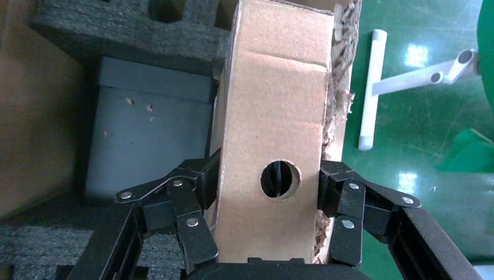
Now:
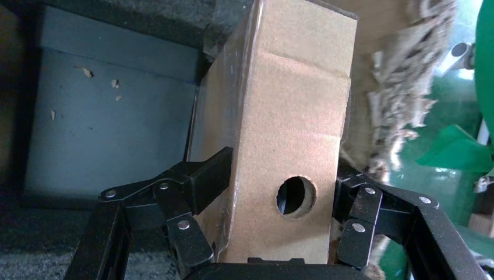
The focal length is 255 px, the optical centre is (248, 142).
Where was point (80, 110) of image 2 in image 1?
[124, 129]
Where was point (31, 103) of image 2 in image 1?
[91, 126]
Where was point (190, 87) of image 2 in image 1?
[206, 107]
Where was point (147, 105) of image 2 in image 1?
[173, 123]
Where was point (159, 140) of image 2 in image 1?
[183, 151]
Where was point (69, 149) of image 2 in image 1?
[116, 160]
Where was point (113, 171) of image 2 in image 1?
[149, 176]
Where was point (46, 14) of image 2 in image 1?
[102, 62]
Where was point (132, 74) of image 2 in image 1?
[162, 100]
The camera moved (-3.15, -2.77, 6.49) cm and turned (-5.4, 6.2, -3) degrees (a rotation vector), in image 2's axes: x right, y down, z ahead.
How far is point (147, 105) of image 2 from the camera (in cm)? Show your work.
In image 1: (173, 123)
Lens distortion: small
With the camera's turn undone = (173, 123) rotated by (5.4, -6.2, 3) degrees = (143, 92)
Disparity in y = 92 - 105 = -13 px
Pixels from centre = 92 - 142 = -50 px
Depth = (focal length · move down - pixels from centre · move ahead) / disparity = (255 · (-2.77) - (-50) · 6.49) / (-13) = (-706.35 - (-324.5)) / (-13) = -381.85 / (-13) = 29.4 cm
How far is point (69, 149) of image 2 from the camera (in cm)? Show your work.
In image 1: (116, 160)
Lens distortion: small
With the camera's turn undone = (116, 160) rotated by (5.4, -6.2, 3) degrees = (79, 128)
Disparity in y = 128 - 149 = -21 px
Pixels from centre = 128 - 142 = -14 px
Depth = (focal length · move down - pixels from centre · move ahead) / disparity = (255 · (-2.77) - (-14) · 6.49) / (-21) = (-706.35 - (-90.86)) / (-21) = -615.49 / (-21) = 29.3 cm
